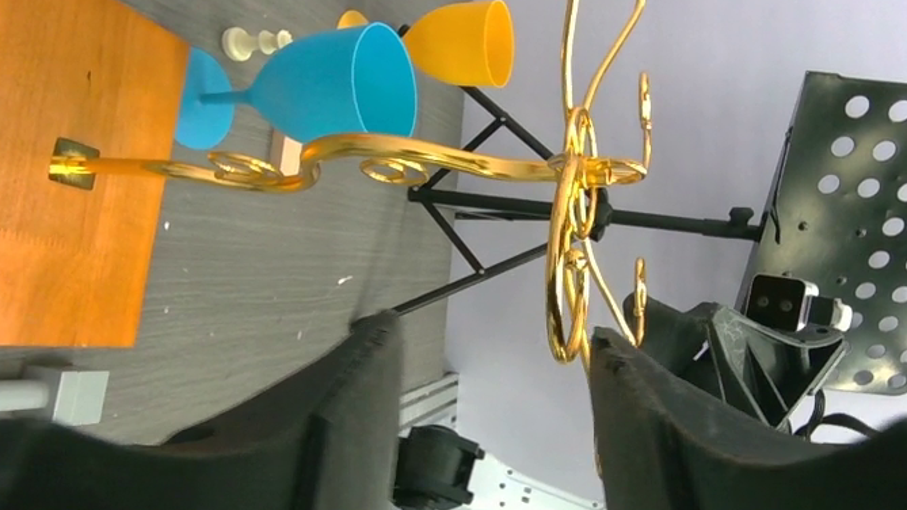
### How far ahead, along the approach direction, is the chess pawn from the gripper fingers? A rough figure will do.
14 inches

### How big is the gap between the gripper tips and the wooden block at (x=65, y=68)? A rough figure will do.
13 inches

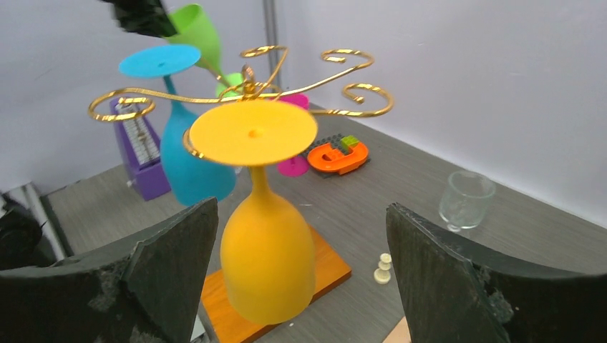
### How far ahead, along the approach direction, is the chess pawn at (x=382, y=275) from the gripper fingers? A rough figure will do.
4 inches

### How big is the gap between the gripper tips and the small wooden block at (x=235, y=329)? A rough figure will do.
14 inches

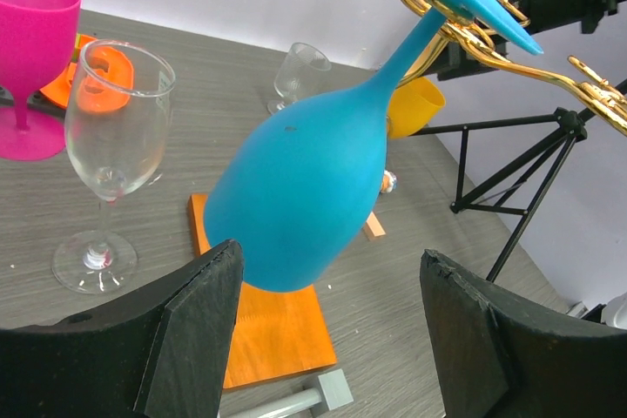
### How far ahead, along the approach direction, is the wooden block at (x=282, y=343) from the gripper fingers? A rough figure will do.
2 inches

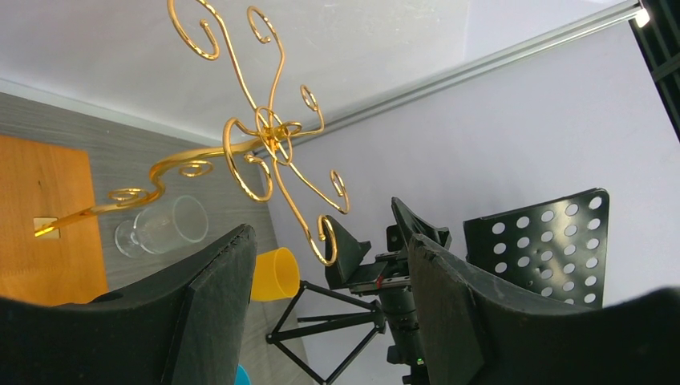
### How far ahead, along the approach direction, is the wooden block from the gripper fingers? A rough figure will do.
4 inches

